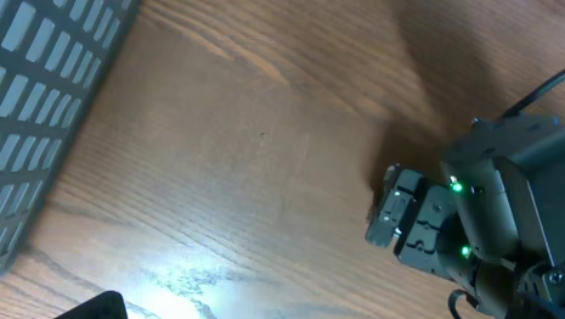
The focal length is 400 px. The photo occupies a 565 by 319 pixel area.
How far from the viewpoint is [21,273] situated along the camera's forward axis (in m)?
0.38

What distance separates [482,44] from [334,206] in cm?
23.2

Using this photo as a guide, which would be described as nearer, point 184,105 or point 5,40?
point 5,40

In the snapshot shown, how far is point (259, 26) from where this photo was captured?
396 millimetres

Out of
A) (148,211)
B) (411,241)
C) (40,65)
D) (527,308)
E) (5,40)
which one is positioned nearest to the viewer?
(527,308)

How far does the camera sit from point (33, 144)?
298 millimetres

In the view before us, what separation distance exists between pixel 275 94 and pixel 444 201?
0.19 metres

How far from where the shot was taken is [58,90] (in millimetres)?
297

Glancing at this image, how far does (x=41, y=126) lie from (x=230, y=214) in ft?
0.56

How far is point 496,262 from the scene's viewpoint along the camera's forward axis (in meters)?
0.19

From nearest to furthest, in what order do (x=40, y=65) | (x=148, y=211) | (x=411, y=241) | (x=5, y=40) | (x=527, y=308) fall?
(x=527, y=308)
(x=5, y=40)
(x=40, y=65)
(x=411, y=241)
(x=148, y=211)

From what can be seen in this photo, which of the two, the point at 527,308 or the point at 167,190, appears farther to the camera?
the point at 167,190

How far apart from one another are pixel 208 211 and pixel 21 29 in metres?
0.21

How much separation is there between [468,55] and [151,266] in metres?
0.38

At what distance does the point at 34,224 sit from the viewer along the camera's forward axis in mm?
379

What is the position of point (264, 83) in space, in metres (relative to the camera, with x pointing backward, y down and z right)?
(-0.393, -0.074, -0.017)

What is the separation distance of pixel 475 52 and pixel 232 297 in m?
0.35

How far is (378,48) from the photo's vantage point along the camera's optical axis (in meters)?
0.40

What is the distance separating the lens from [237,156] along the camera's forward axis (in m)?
0.39

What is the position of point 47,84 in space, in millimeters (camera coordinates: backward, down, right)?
(-278, -50, -156)

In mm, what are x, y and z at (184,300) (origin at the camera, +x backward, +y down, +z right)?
(-380, 134, -93)

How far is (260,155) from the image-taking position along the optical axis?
1.277ft

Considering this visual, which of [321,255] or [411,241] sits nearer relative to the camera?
[411,241]
